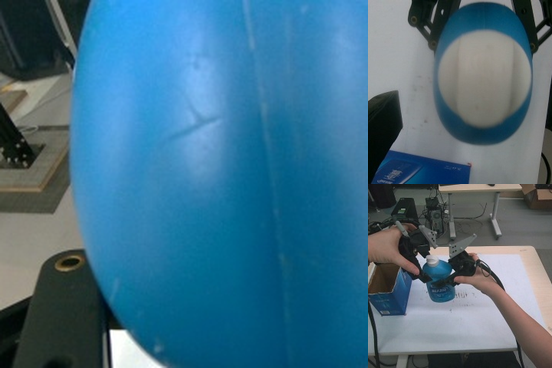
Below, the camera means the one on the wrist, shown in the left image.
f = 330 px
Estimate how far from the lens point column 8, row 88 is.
7.5 ft
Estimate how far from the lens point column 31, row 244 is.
4.3 ft
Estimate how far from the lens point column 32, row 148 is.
5.6 ft
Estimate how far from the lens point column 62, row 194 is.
4.9 ft
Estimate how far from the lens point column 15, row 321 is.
0.3 ft
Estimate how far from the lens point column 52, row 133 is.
5.8 ft
